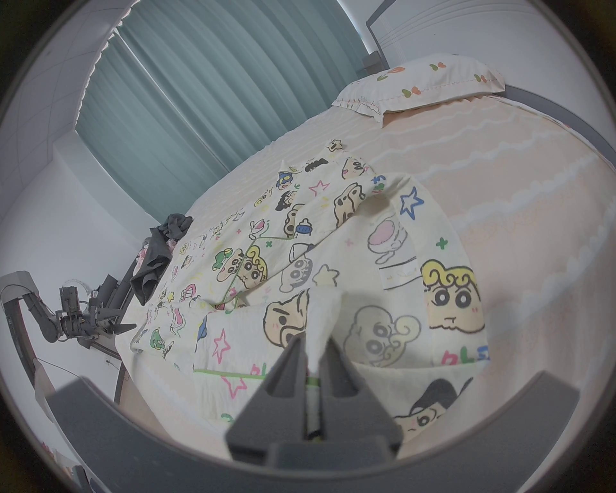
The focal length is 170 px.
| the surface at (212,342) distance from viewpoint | 5 inches |
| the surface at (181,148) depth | 52 inches |
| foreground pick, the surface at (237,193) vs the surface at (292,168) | the surface at (292,168) |
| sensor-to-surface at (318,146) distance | 16 inches |
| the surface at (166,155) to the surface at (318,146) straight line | 79 inches |
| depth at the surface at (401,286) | 4 inches |
